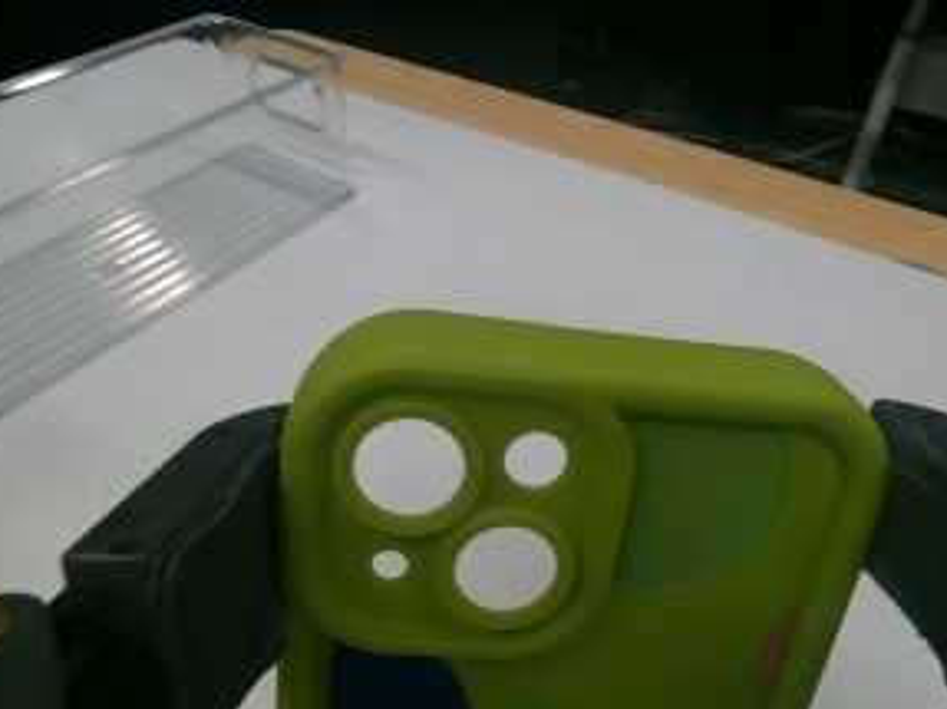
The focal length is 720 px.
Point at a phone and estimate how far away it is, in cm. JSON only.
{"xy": [582, 499], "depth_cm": 8.1}
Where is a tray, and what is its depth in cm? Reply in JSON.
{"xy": [189, 163], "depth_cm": 37.9}
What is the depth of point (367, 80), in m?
0.545
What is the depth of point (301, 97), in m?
0.349
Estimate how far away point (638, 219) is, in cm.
38.6
